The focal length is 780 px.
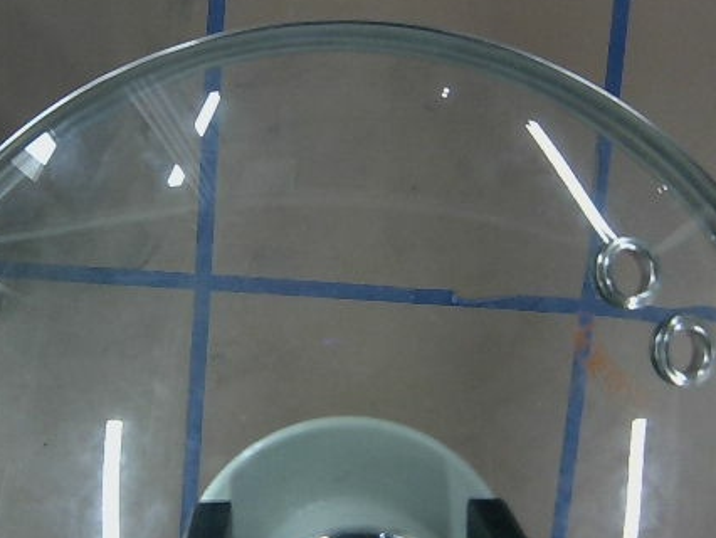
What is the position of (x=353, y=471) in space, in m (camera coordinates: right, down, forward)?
(-0.001, 0.041, 0.158)

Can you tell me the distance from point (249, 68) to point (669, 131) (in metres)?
0.34

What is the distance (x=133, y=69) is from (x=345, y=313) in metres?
0.28

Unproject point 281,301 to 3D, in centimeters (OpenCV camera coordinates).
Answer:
(-4.5, 1.9, 45.4)

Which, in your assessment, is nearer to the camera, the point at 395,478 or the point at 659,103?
the point at 395,478

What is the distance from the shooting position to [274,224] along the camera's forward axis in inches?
16.72

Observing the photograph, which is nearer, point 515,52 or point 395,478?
point 395,478

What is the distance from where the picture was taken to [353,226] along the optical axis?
17.57 inches

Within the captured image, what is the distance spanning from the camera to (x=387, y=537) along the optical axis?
0.453 ft

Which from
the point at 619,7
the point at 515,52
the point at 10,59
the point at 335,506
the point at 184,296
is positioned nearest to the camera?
the point at 335,506

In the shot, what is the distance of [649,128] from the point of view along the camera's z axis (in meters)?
0.21

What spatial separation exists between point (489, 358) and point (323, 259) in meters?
0.12

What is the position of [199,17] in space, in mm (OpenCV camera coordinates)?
(-92, -145, 440)

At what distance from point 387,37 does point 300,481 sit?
0.12 m

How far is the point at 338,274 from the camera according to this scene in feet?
1.51

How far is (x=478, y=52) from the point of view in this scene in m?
0.20

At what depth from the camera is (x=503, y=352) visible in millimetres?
474

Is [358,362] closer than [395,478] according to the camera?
No

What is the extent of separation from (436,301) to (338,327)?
6.0cm

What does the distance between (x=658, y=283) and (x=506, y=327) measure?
0.16 metres

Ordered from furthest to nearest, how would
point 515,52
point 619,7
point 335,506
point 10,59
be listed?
point 619,7, point 10,59, point 515,52, point 335,506

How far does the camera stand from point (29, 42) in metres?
0.43

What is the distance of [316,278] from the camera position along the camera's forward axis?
45.8cm
